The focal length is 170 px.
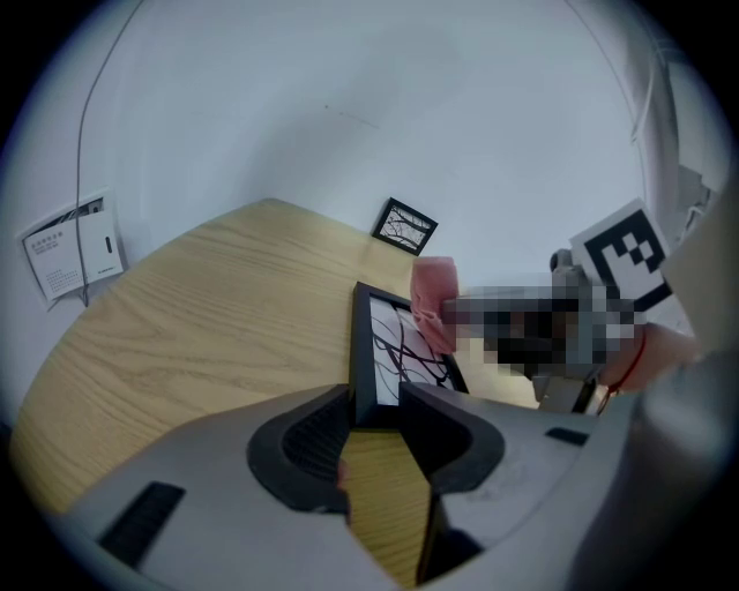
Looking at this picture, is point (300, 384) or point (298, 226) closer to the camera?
point (300, 384)

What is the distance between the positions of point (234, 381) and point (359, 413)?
80mm

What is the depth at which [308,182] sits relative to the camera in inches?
14.21

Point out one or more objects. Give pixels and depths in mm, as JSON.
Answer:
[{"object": "pink cloth", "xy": [434, 298], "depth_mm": 174}]

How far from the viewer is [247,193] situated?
0.349 metres

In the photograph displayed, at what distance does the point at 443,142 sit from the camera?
12.64 inches

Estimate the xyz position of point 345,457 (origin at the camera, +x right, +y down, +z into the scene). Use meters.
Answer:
(-0.013, 0.090, 0.076)

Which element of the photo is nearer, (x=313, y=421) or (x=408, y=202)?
(x=313, y=421)

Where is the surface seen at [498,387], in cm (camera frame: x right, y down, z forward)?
(16.5, 11.7, 17.9)

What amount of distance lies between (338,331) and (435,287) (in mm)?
107

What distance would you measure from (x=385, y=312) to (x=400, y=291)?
3.28 inches

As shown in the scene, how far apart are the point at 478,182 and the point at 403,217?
236 millimetres

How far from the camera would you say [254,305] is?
0.129m

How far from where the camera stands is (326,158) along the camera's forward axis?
1.093ft

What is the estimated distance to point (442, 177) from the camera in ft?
1.223

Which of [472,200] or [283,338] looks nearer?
[283,338]

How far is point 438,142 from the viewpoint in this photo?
32.2cm

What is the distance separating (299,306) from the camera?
151 millimetres
